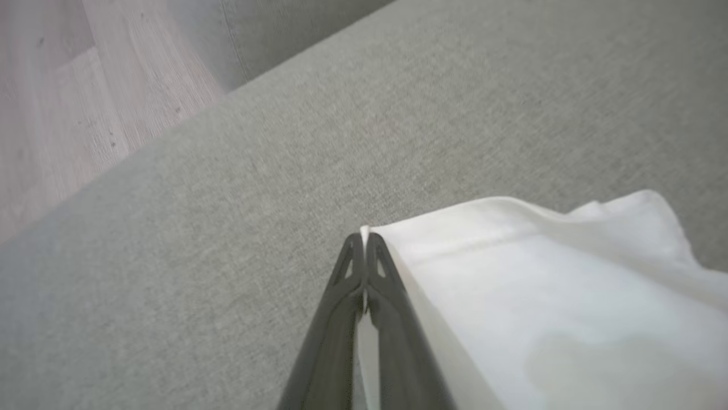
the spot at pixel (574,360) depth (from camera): 8.4 centimeters
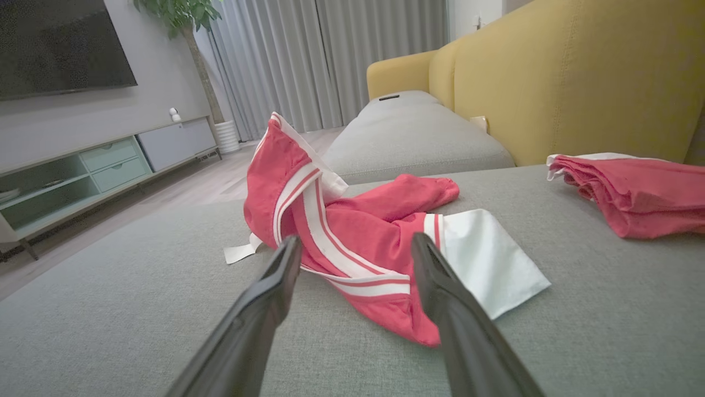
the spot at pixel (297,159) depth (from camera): 25.9 centimeters
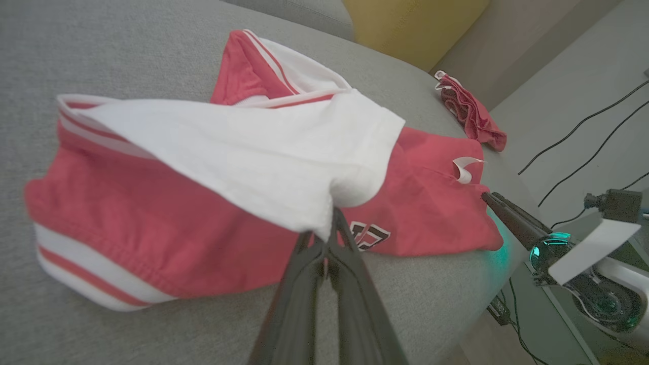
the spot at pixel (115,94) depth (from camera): 15.3 centimeters
